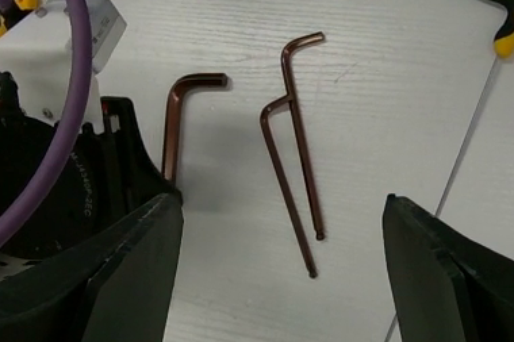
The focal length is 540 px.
> Of two statements, 'the held hex key at x=173, y=123 is left of the centre' and 'the held hex key at x=173, y=123 is right of the centre', which is true, the first or the second?
the first
> In the camera's view, should the gripper head left or right to get from the held hex key at x=173, y=123 to the loose hex keys at x=300, y=134?
right
